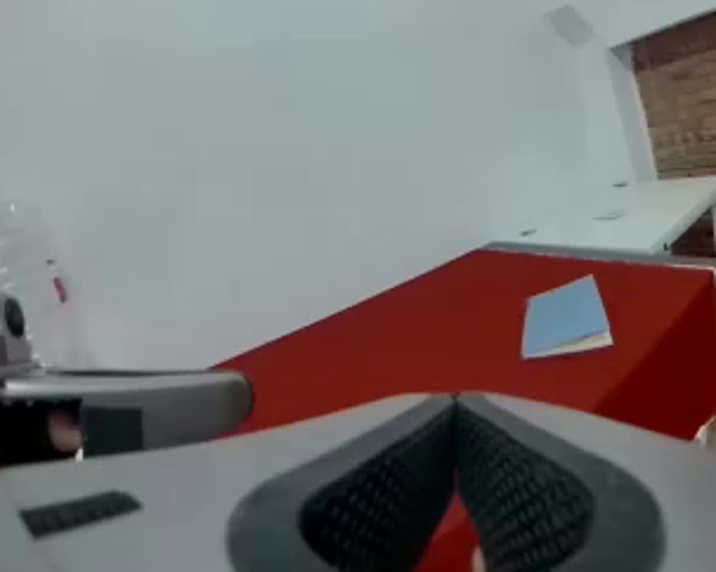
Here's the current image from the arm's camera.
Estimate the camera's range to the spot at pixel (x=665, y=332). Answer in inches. 17.2 inches
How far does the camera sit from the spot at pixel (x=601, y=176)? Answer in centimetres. 140.9 centimetres
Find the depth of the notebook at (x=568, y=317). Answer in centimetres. 56.6 centimetres
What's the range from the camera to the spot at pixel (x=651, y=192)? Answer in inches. 41.8 inches
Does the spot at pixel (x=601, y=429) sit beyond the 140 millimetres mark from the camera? no
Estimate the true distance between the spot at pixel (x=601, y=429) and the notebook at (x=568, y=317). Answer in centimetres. 58.2 centimetres
